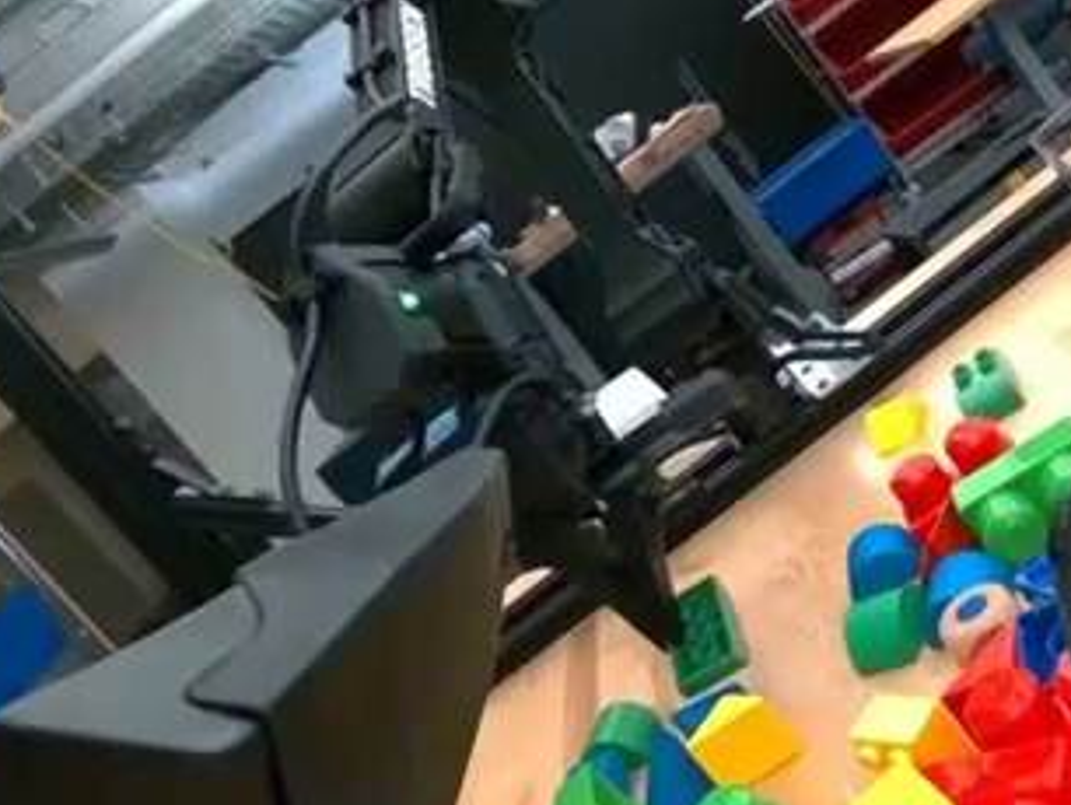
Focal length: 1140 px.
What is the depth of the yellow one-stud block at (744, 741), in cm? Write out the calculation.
Physical span ≈ 3.8 cm
Edge pixels: (712, 775), (776, 710)
Span in pixels = √((776 - 712)² + (775 - 710)²) = 91 px
Distance = focal length × physical span / span in pixels = 1140 × 3.8 / 91 = 47.6 cm
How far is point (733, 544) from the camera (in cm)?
71.6
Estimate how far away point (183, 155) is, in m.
4.648
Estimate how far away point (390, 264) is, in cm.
50.4
